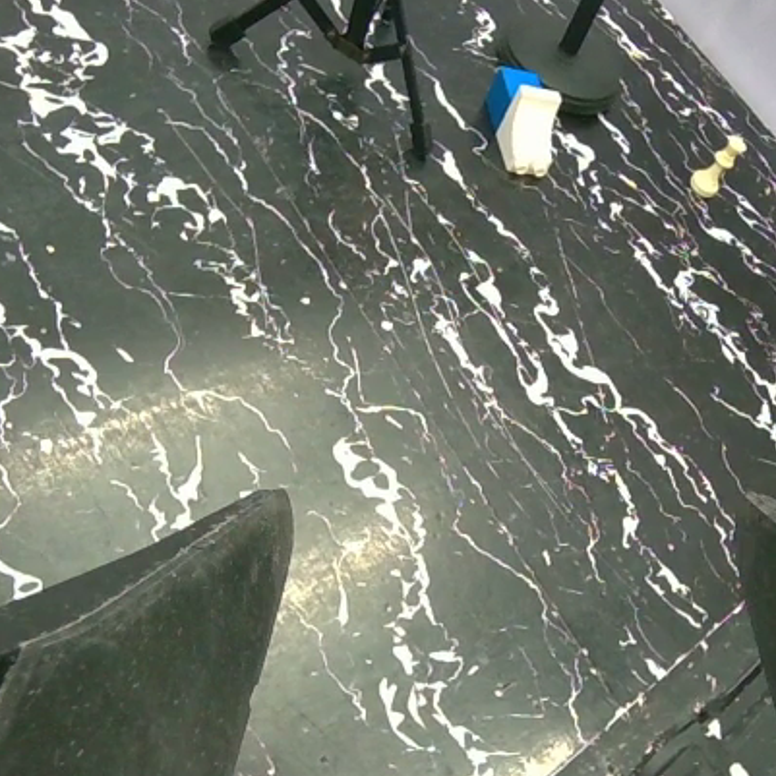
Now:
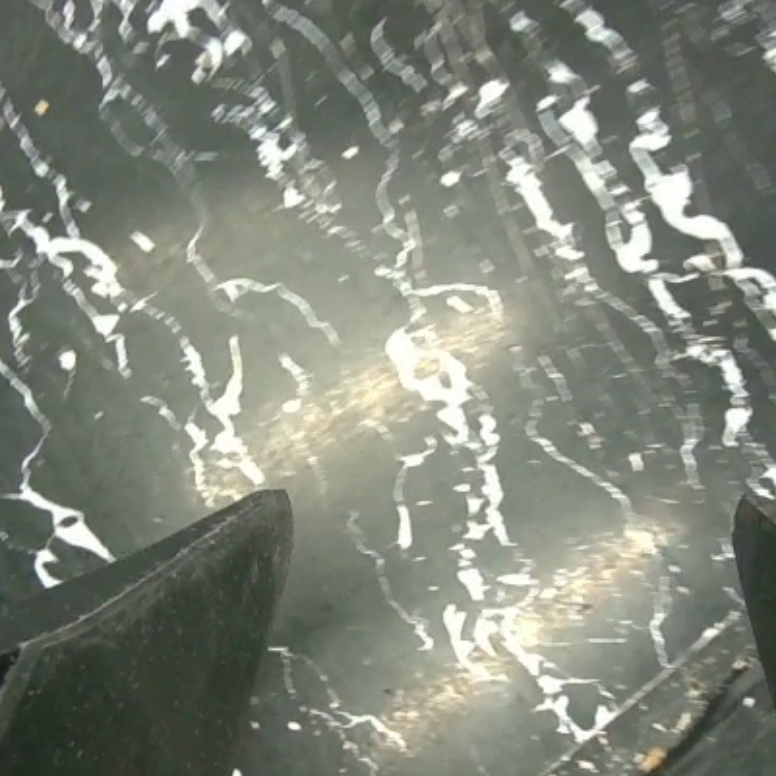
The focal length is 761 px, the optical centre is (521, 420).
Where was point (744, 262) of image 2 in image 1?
[623, 403]
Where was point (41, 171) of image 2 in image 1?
[44, 295]
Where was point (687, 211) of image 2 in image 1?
[576, 363]
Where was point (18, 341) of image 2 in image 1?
[3, 428]
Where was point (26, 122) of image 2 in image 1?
[33, 260]
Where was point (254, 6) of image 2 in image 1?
[232, 193]
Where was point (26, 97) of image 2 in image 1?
[38, 240]
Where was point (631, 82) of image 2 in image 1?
[531, 266]
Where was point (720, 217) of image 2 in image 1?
[602, 369]
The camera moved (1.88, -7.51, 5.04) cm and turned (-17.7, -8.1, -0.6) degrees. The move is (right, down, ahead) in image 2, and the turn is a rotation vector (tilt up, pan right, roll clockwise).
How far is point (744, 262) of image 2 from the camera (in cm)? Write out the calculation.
Match in image 1: (623, 403)
Lens distortion: small
Corrected for the turn = (623, 403) rotated by (17.7, 8.1, 0.6) degrees = (747, 155)
Shift in y = 155 − 262 = -107 px
Pixels from centre = 155 − 420 = -265 px
Depth = (focal length × move down − pixels from centre × move ahead) / shift = (761 × (-7.51) − (-265) × 5.04) / (-107) = (-5715.11 − (-1335.6)) / (-107) = -4379.51 / (-107) = 40.9 cm
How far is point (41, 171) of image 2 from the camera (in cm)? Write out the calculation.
Match in image 1: (44, 295)
Lens distortion: too large to triangulate
Depth by eye ≈ 31.9 cm
